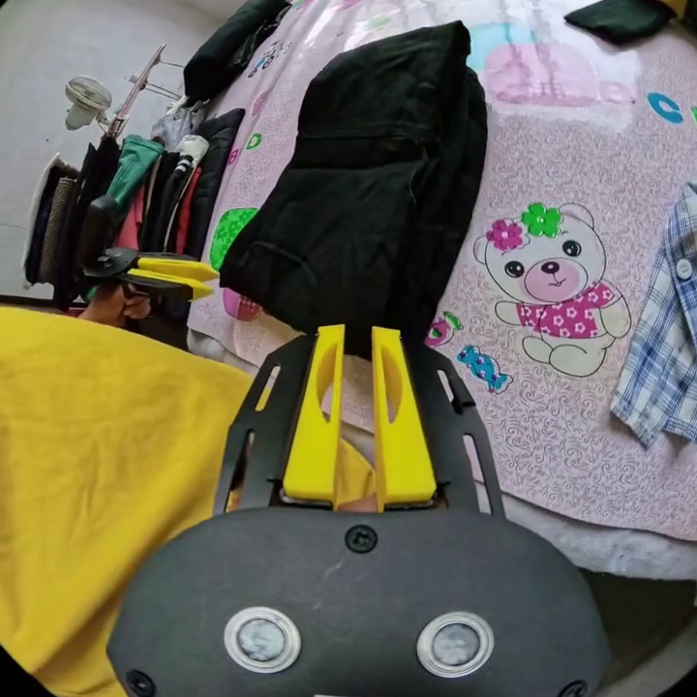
Query: Measure the straight-line distance from point 364,139 to point 568,350.
[A] 64.1 inches
[B] 35.4 inches
[C] 19.5 inches
[D] 10.8 inches
Result: [D] 10.8 inches
Query: For this image, is point 530,186 less than 4 inches away from the camera?
[A] Yes
[B] No
Result: [B] No
Query: I'd like to know how much farther point 142,154 is than point 334,122 from where the camera is.
[A] 3.0 inches
[B] 6.5 inches
Result: [B] 6.5 inches
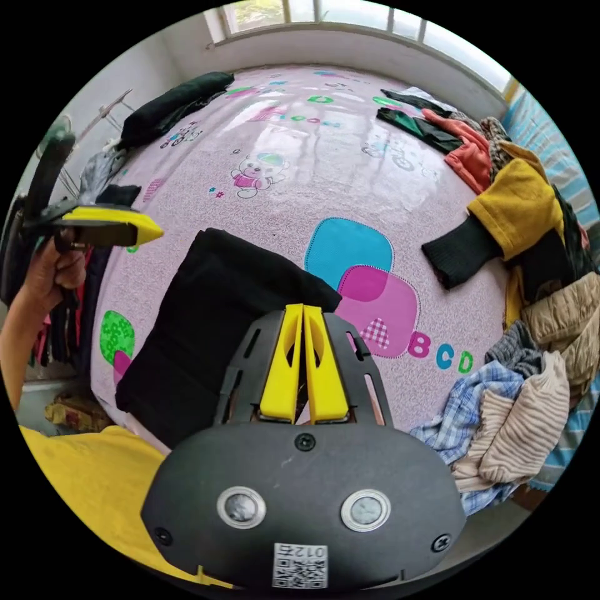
Query: Measure the straight-line distance from point 442,370 to point 345,265.
[A] 16.6 inches
[B] 9.9 inches
[C] 27.8 inches
Result: [B] 9.9 inches
Query: For this image, is point 345,265 less than 20 inches away from the camera?
[A] Yes
[B] No
Result: [A] Yes
